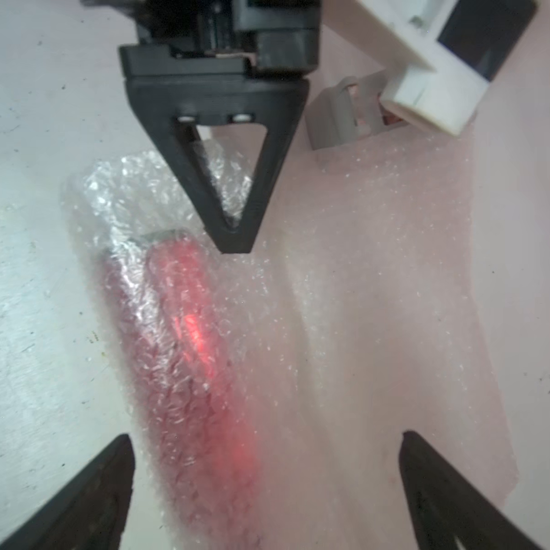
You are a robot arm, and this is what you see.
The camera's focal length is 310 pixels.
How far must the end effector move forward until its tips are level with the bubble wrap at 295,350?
around 113 mm

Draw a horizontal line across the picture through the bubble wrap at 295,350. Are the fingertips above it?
no

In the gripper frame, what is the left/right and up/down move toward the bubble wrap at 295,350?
15 mm right, 56 mm down

